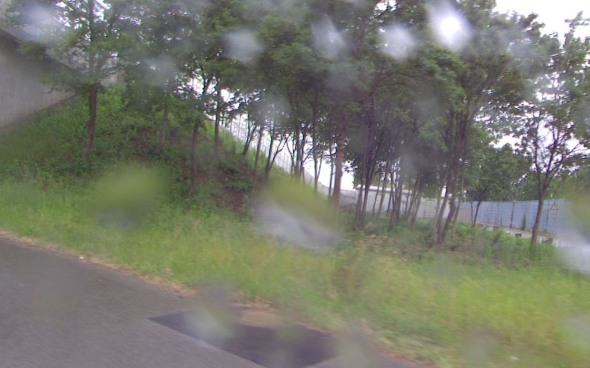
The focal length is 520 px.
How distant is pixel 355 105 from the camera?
10513 millimetres

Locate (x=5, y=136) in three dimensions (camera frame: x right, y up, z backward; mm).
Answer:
(-11199, 1730, -22739)

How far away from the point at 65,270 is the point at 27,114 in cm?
2087

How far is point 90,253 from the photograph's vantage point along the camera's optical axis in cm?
885

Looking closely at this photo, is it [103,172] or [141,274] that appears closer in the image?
[141,274]

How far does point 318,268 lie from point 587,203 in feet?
164

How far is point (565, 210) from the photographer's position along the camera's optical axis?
181ft

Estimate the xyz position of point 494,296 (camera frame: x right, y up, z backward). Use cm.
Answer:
(284, -154, -700)

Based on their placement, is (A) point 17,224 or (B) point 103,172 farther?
(B) point 103,172

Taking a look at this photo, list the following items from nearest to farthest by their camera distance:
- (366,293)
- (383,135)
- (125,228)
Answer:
(366,293), (125,228), (383,135)

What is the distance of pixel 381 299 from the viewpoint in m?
6.81

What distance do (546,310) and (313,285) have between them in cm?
331

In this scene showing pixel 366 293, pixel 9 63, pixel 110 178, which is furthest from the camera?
pixel 9 63

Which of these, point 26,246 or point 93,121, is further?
point 93,121

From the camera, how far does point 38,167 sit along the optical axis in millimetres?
20885

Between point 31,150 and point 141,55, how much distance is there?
7.20 metres

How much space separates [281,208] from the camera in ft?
85.3

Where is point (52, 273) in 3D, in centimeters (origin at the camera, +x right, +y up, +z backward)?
(-319, -117, -755)

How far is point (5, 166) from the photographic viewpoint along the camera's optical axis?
20.5 m

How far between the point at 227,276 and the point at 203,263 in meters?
1.25

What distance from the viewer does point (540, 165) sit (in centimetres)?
2691

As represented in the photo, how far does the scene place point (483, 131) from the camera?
2402 centimetres

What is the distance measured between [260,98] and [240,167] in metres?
13.3
